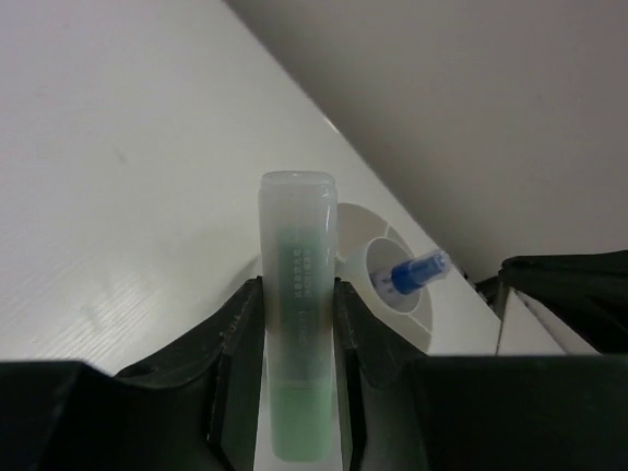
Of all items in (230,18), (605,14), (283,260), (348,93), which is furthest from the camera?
(348,93)

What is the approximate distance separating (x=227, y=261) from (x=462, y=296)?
364 millimetres

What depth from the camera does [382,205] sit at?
1.861 feet

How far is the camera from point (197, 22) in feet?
1.60

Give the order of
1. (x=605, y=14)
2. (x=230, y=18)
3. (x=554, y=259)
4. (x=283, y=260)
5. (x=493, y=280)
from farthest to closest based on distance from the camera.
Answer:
(x=493, y=280) → (x=230, y=18) → (x=605, y=14) → (x=554, y=259) → (x=283, y=260)

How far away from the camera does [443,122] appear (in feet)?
1.89

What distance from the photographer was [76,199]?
0.32 m

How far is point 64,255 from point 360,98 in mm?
443

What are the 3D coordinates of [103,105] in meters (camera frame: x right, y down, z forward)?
(-0.180, -0.111, 0.366)

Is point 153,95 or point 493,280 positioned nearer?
point 153,95

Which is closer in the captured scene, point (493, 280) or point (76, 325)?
point (76, 325)

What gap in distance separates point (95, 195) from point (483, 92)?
457mm

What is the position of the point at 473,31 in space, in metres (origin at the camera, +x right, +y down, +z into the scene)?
(0.188, -0.240, 0.499)

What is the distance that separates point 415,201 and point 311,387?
0.55 m

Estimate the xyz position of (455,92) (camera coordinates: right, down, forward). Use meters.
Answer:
(0.182, -0.184, 0.547)

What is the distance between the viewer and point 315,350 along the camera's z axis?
0.14 meters

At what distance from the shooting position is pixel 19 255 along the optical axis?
10.99 inches

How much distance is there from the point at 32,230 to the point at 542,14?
53.0cm

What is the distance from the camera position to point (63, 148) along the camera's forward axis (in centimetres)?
32.9

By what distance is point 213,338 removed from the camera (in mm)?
94

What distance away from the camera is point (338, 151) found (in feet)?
1.82

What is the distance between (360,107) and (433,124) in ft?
0.34
